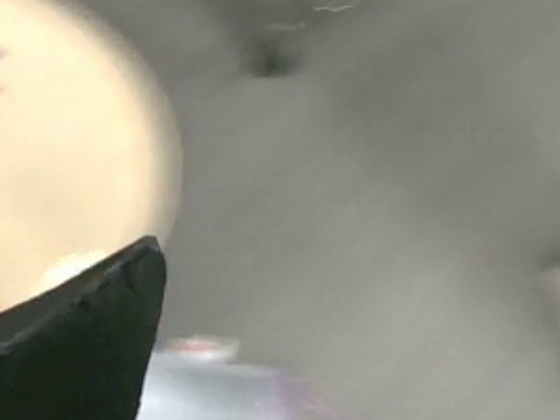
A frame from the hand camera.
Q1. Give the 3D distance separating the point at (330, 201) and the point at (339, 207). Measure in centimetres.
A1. 0.7 centimetres

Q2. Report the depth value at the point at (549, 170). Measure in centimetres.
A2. 47.6 centimetres

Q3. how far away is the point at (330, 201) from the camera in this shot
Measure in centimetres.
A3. 44.1 centimetres

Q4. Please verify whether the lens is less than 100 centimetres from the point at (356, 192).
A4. Yes

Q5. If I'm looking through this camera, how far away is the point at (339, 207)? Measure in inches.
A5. 17.4 inches

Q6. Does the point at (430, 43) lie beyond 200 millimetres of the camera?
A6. Yes

